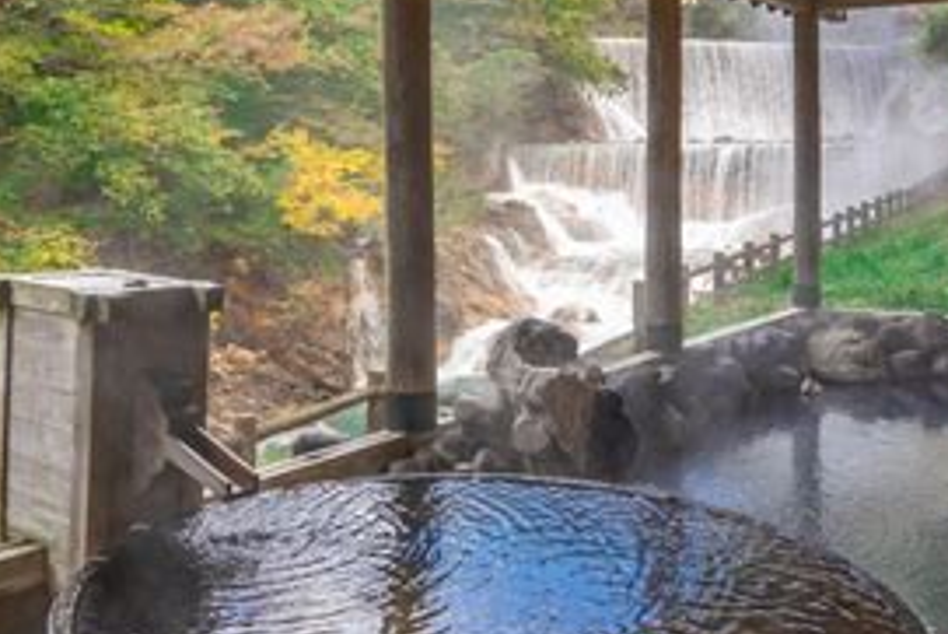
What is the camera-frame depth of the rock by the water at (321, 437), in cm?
523.4
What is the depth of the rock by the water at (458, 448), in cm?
526.2
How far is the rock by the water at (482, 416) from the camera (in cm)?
546.1
